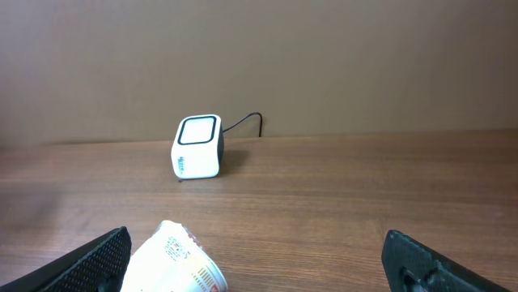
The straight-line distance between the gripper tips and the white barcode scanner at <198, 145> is 41.0 centimeters.
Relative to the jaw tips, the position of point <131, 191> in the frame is higher.
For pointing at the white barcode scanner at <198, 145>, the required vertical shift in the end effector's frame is down.
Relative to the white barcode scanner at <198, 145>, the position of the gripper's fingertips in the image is lower.
